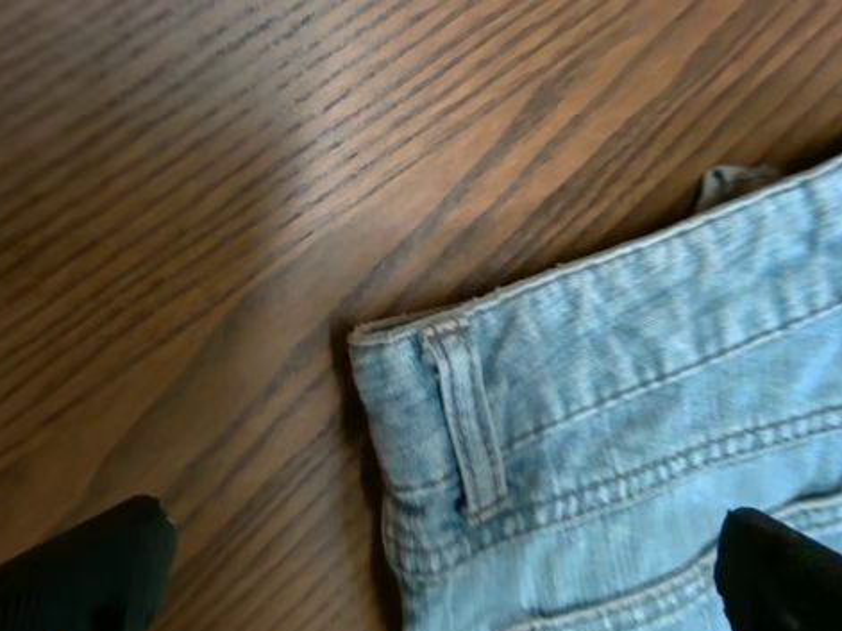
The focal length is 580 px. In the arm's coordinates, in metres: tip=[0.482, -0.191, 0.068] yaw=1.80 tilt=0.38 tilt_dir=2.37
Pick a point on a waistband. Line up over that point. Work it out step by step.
Waistband: pixel (485, 372)
Going straight down, the gripper lands at: (377, 415)
Offset right in the picture: about 0.027 m
Offset up in the picture: about 0.007 m
Picture right, in the arm's axes = (cos(yaw), sin(yaw)) = (cos(1.80), sin(1.80)) = (-0.227, 0.974)
Picture up, in the arm's axes = (-sin(yaw), cos(yaw)) = (-0.974, -0.227)
Move = offset right * picture right + offset up * picture up = 0.027 * (-0.227, 0.974) + 0.007 * (-0.974, -0.227) = (-0.013, 0.025) m
Goal = tip + move = (0.482, -0.191) + (-0.013, 0.025) = (0.469, -0.166) m
Length of the move = sqrt((-0.013)^2 + 0.025^2) = 0.028 m
Lined up before moving (within 0.02 m)? 0.028 >= 0.02, so no
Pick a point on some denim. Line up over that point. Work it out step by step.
Denim: pixel (755, 363)
Going straight down, the gripper lands at: (377, 415)
Offset right in the picture: about 0.113 m
Offset up in the picture: about 0.002 m
Picture right, in the arm's axes = (cos(yaw), sin(yaw)) = (cos(1.80), sin(1.80)) = (-0.227, 0.974)
Picture up, in the arm's axes = (-sin(yaw), cos(yaw)) = (-0.974, -0.227)
Move = offset right * picture right + offset up * picture up = 0.113 * (-0.227, 0.974) + 0.002 * (-0.974, -0.227) = (-0.028, 0.110) m
Goal = tip + move = (0.482, -0.191) + (-0.028, 0.110) = (0.454, -0.081) m
Length of the move = sqrt((-0.028)^2 + 0.110^2) = 0.114 m
Lined up before moving (within 0.02 m)? 0.114 >= 0.02, so no
